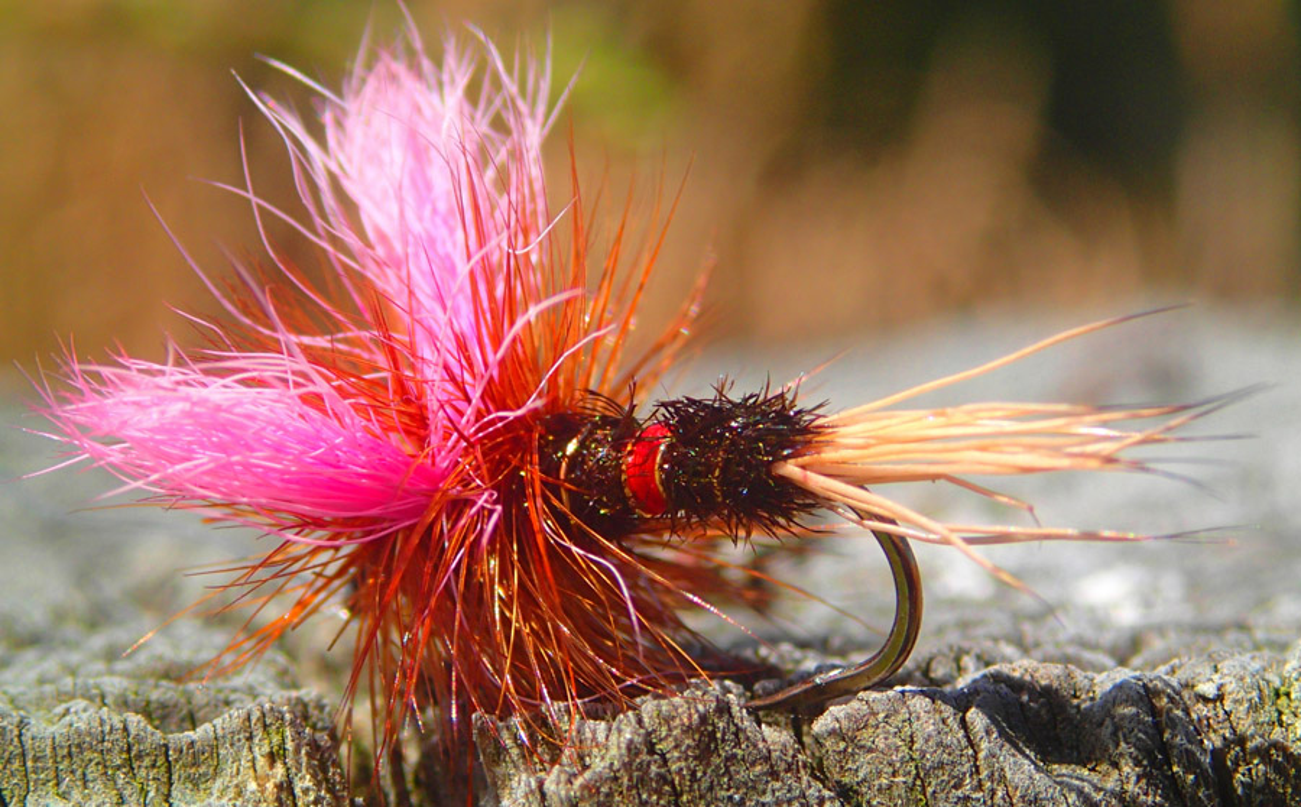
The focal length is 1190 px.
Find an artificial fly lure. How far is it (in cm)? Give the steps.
Position in the image: (518, 424)
Opposite edges: (67, 363), (1134, 537)
Span in the image = √((1134 − 67)² + (537 − 363)²) = 1081 px
Physical span ≈ 2.0 cm
Depth = focal length × physical span / span in the image = 1190 × 2.0 / 1081 = 2.2 cm
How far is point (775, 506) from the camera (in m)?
0.021
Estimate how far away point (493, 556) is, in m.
0.022
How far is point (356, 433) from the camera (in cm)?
2.1
